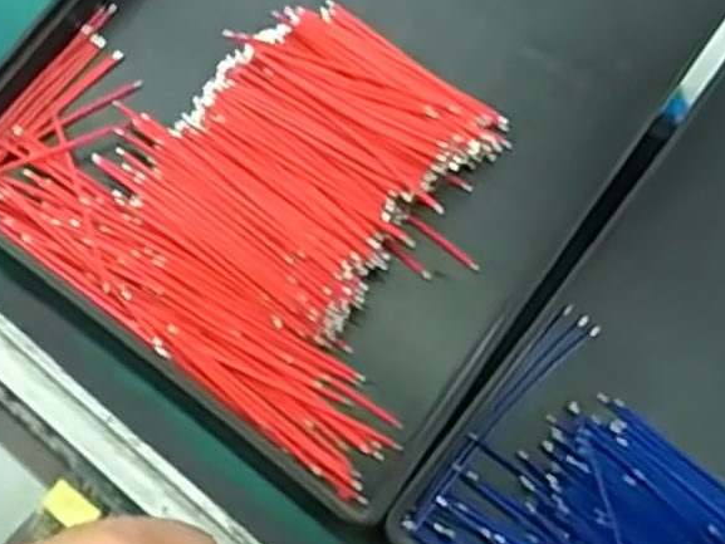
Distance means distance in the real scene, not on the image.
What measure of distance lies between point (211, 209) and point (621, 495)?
0.509 feet

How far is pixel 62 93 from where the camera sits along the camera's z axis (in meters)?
0.34

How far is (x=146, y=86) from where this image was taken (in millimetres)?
349

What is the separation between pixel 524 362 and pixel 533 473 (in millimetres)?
35

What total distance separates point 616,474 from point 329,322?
0.10 metres

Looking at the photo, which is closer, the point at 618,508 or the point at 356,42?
the point at 618,508

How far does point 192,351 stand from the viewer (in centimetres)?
31.7

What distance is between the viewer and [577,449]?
0.32m

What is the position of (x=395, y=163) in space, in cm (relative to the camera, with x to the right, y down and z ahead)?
(1.0, -3.6, 32.3)

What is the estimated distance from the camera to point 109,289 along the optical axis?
12.54 inches

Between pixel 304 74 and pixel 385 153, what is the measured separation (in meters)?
0.04

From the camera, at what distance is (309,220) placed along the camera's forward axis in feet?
1.05

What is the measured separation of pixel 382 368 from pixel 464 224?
5.7cm

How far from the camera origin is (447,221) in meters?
0.34

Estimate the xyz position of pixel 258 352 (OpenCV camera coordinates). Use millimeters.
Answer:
(-35, 26, 320)

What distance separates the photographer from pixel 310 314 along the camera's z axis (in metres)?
0.32

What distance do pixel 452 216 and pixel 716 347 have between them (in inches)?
4.66

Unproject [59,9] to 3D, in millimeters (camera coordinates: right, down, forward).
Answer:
(-108, -94, 332)

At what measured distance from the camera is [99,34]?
0.35 m
